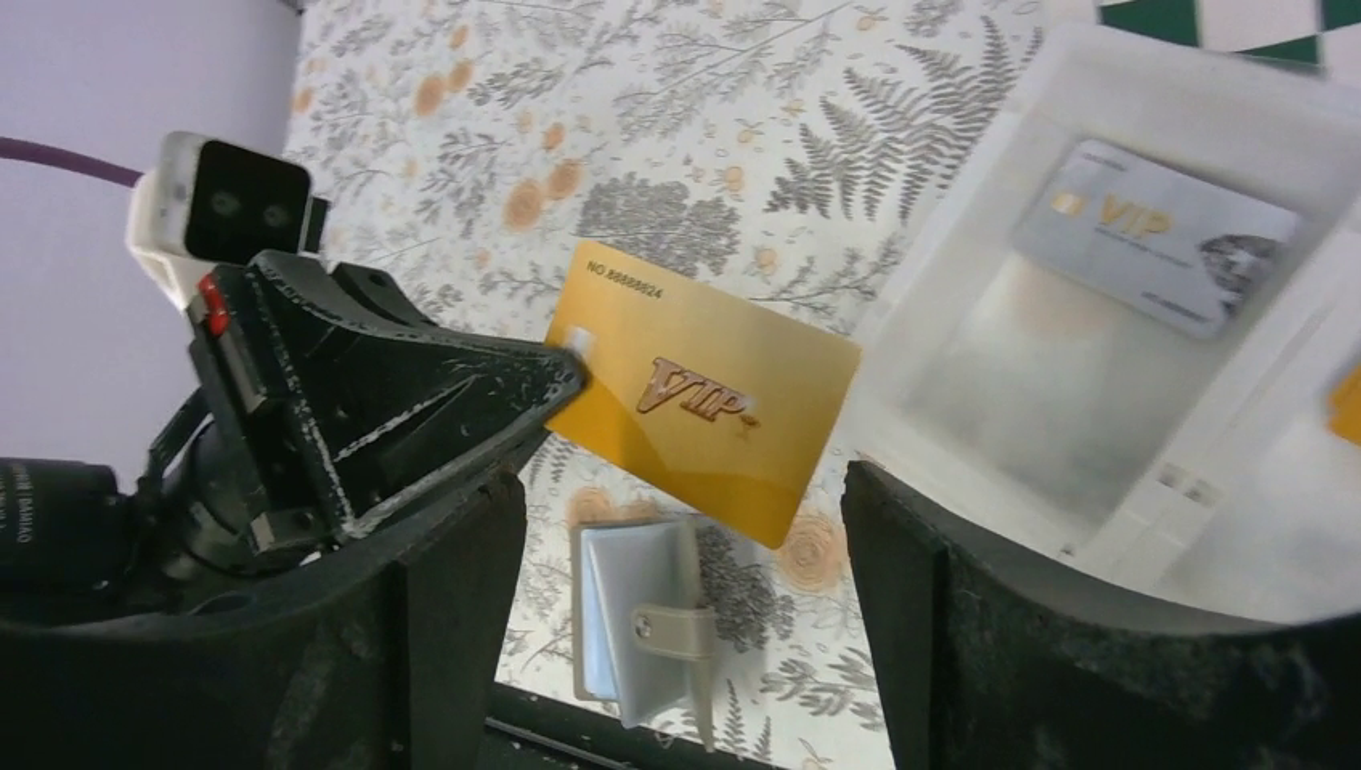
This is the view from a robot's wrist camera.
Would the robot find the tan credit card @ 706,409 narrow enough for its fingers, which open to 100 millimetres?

Yes

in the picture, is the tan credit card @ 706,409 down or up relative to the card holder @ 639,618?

Up

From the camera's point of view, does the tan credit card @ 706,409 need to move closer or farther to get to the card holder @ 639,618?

Farther

